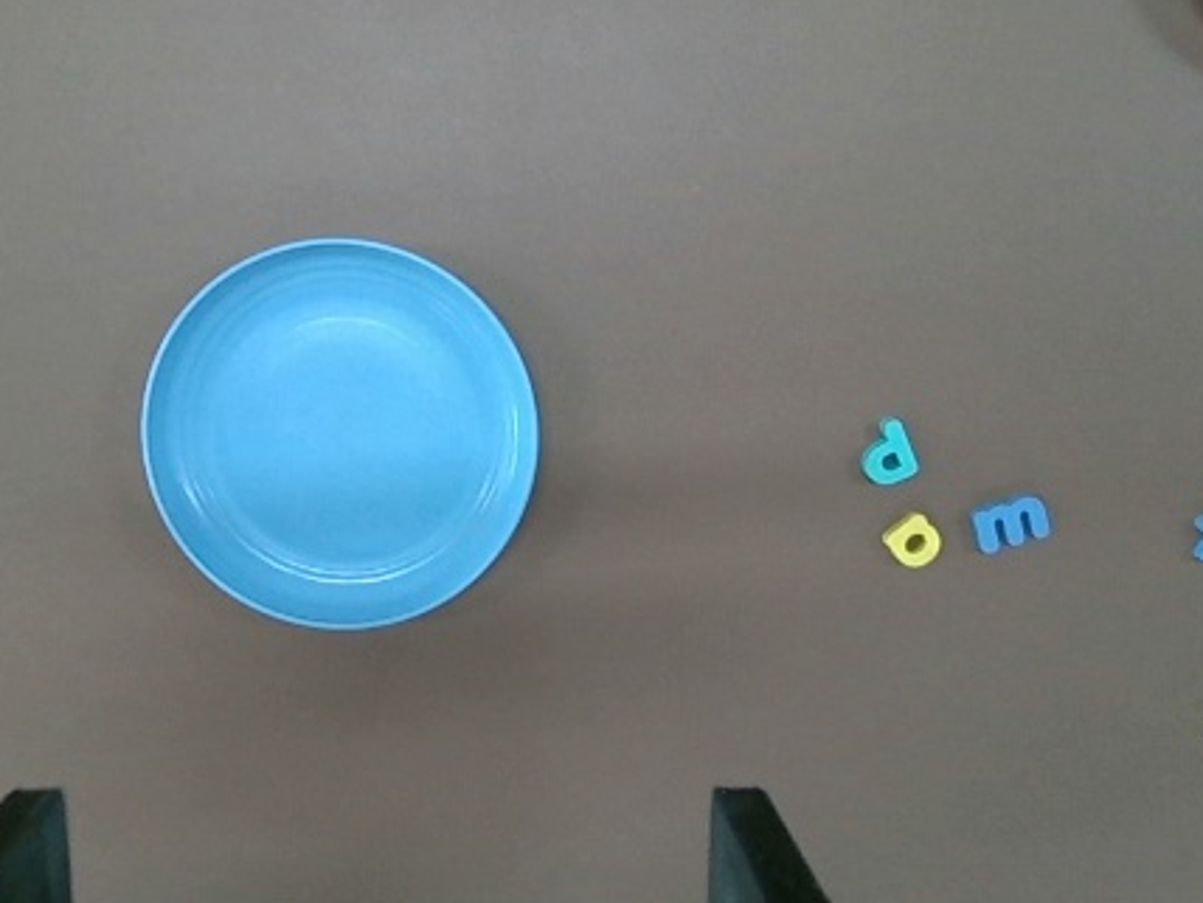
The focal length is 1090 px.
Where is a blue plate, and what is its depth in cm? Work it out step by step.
Location: (344, 434)
Edges: (141, 434), (541, 434)
Size in the image = 541 - 141 = 400 px
Real size ≈ 19.9 cm
Depth = focal length · real size / size in the image = 1090 · 19.9 / 400 = 54.2 cm
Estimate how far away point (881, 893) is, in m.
0.60
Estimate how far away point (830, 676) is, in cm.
58.2
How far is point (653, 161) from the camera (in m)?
0.55
